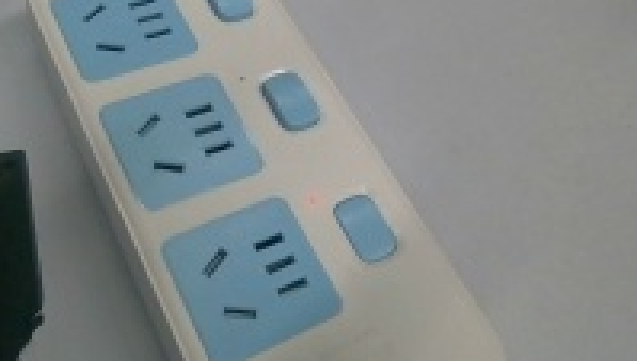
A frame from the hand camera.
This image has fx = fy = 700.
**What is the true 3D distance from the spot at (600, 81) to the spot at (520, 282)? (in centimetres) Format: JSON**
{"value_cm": 9.6}

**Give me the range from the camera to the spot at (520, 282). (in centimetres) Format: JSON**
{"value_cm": 21.6}

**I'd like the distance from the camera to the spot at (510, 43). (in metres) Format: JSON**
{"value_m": 0.265}

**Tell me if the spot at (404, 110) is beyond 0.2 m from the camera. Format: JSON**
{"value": true}

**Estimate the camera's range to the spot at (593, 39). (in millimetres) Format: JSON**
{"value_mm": 275}

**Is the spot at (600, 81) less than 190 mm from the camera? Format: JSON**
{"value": false}

